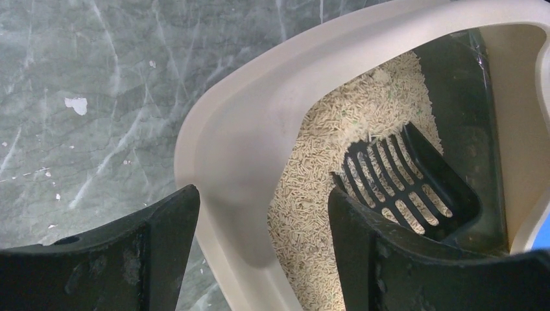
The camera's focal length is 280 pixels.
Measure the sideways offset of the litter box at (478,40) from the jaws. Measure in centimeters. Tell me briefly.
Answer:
Something like 16.3 centimeters right.
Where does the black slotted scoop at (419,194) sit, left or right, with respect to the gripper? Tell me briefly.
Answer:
Confirmed: right.
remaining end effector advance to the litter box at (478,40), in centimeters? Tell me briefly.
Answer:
12.6 centimeters ahead.
